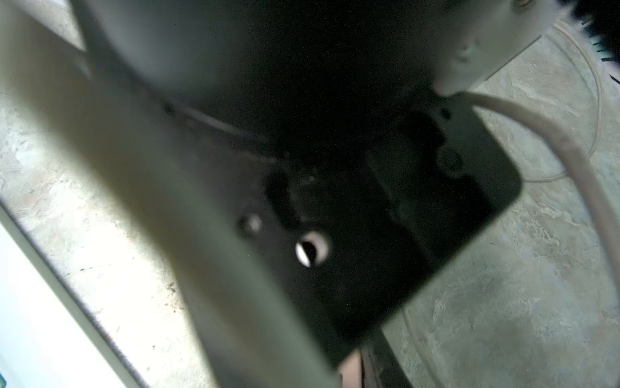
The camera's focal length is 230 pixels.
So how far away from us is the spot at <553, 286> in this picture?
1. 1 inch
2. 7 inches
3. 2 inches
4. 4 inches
2
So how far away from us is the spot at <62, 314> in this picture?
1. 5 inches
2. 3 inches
1
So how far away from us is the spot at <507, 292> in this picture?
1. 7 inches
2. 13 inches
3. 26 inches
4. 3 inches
1
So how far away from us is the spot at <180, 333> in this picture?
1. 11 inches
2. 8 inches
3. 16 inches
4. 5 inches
4
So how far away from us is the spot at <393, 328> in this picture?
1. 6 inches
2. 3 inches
1
